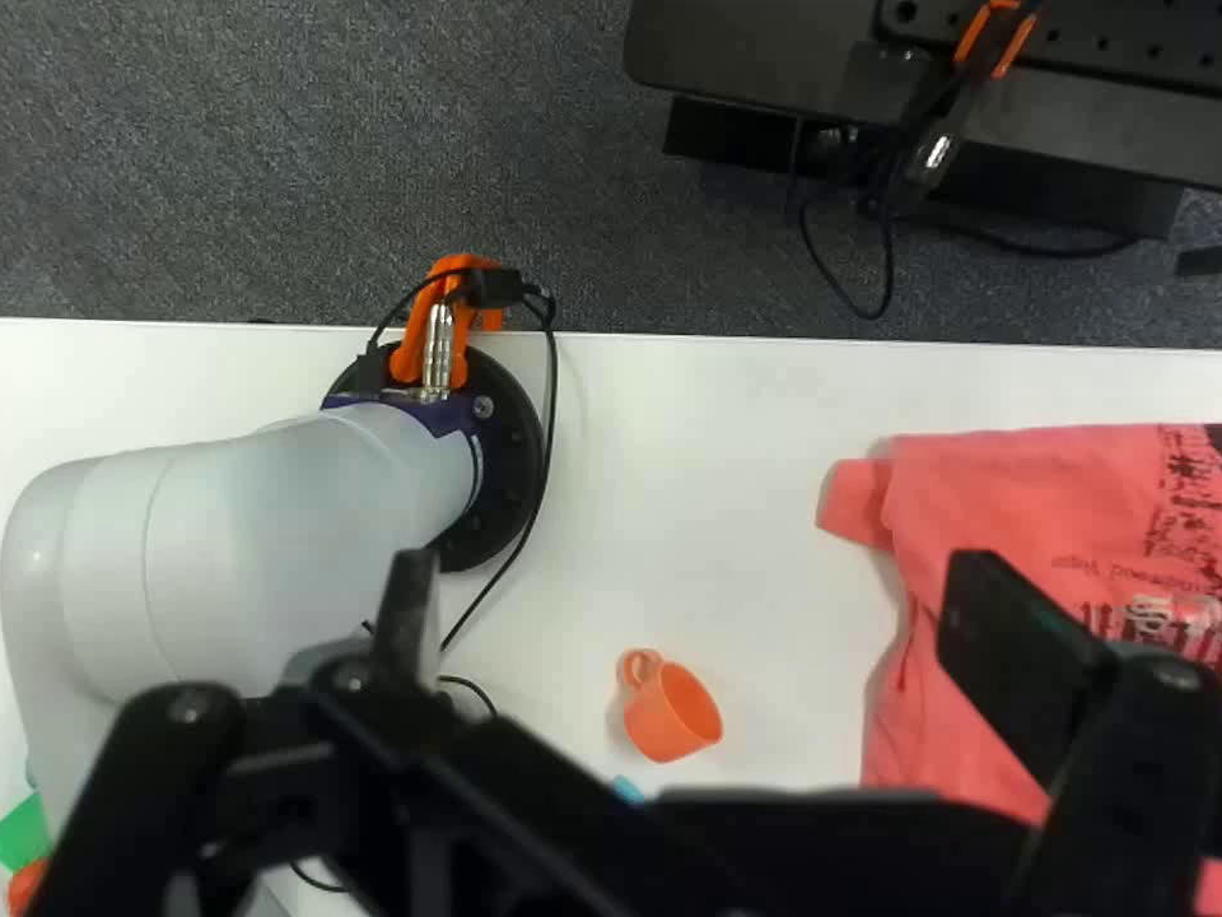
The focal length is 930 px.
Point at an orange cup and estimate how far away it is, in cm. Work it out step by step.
Pixel: (674, 721)
Endpoints: (643, 649), (686, 755)
Apparent size = sqrt((686 - 643)^2 + (755 - 649)^2) = 114 px
Real size: about 7.4 cm
Depth = focal length * real size / apparent size = 930 * 7.4 / 114 = 60.4 cm
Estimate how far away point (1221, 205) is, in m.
1.201
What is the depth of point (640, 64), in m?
0.568
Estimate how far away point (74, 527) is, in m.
0.308
